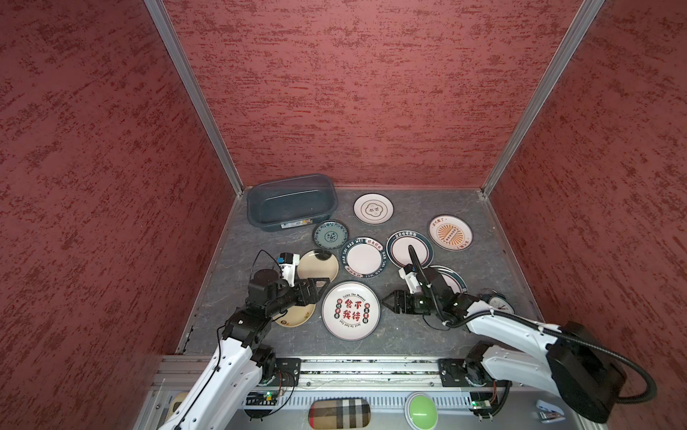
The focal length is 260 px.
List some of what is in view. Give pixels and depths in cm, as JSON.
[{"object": "large white plate red characters", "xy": [350, 310], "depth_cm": 86.9}, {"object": "white plate green HAO SHI rim", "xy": [361, 257], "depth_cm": 100.4}, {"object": "green round button", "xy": [419, 404], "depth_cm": 69.6}, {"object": "white blue stapler", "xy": [549, 413], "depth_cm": 68.1}, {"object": "small teal patterned plate", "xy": [330, 234], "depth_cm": 107.5}, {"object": "white plate flower outline", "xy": [373, 209], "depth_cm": 116.2}]
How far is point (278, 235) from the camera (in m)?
1.07
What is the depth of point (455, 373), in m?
0.75
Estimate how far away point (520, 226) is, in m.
1.05
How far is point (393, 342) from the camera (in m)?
0.81
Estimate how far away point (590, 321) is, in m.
0.73
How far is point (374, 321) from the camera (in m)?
0.83
